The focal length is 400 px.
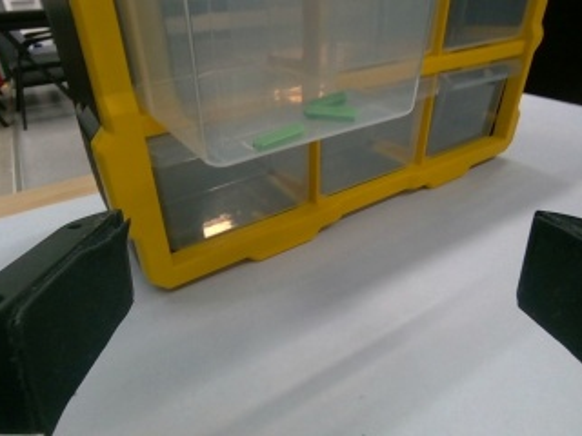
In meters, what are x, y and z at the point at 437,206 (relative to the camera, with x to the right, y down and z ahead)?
(0.133, -0.011, 0.361)

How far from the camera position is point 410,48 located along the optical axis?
0.19 m

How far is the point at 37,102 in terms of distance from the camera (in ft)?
11.09

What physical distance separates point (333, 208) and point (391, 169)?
0.08 m

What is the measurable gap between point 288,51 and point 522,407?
202 millimetres

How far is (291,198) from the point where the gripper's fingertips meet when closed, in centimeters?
19.0

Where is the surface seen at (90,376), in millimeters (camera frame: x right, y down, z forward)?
(-110, 87, 212)

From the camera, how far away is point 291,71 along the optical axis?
0.544ft

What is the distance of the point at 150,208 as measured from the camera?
22.7 centimetres

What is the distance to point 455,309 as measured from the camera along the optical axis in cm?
25.3

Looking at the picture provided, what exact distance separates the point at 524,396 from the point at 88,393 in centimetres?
22.5

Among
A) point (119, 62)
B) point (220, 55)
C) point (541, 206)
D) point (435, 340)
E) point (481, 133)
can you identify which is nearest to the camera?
point (220, 55)

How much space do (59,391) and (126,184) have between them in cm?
16.6

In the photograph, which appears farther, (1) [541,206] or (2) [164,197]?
(1) [541,206]

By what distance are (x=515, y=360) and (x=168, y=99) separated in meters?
0.23

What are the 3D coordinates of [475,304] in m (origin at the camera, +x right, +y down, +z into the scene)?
(0.119, 0.056, 0.257)

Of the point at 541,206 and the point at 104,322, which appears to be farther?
the point at 541,206

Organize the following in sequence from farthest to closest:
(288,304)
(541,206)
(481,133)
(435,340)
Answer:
(481,133) > (541,206) > (288,304) > (435,340)

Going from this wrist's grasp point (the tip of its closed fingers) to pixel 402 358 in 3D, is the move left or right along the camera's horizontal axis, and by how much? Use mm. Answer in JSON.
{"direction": "right", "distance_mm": 56}

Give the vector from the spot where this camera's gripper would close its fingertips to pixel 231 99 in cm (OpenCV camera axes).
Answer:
(-3.1, -5.5, 4.4)

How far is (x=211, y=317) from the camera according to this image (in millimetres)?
249

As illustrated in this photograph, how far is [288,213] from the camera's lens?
0.30 metres

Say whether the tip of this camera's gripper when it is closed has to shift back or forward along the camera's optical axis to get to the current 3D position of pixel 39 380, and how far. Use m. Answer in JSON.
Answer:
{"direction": "back", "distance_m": 0.055}

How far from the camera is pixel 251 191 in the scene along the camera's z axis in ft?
0.92

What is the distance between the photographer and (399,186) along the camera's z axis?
35.8 cm

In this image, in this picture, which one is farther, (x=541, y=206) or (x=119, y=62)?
(x=541, y=206)

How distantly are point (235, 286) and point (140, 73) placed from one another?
149 mm
